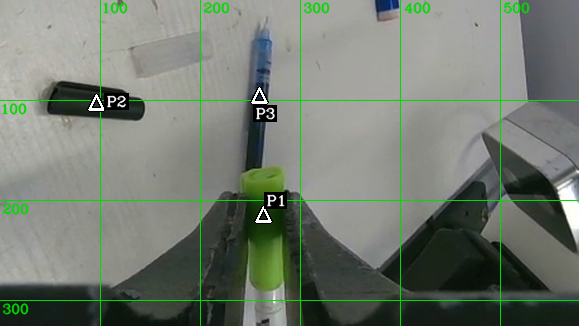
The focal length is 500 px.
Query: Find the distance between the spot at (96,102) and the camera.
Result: 20.9 cm from the camera.
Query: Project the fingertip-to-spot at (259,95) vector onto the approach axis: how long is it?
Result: Roughly 11.8 cm.
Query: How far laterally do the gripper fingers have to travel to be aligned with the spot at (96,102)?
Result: 7.2 cm to the left or so.
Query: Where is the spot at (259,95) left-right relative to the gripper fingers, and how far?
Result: It comes to 0.4 cm to the left.
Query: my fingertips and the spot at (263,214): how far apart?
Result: I estimate 1.1 cm.
